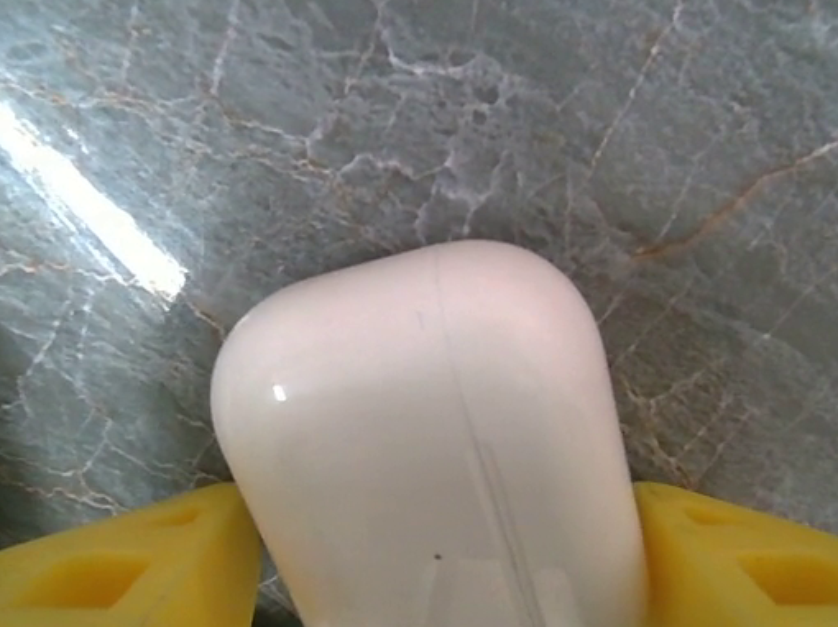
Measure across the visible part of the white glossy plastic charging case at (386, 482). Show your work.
True size ≈ 4.5 cm
Opposite edges: (252, 510), (619, 436)
Size in the image = √((619 − 252)² + (510 − 436)²) = 374 px
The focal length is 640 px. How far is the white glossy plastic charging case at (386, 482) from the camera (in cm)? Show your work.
Distance = focal length × true size ÷ size in the image = 640 × 4.5 ÷ 374 = 7.7 cm
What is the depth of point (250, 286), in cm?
8.1
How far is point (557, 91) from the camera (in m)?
0.073
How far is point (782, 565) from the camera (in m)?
0.071
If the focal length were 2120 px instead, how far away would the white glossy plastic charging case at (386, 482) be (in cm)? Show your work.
Distance = focal length × true size ÷ size in the image = 2120 × 4.5 ÷ 374 = 25.5 cm
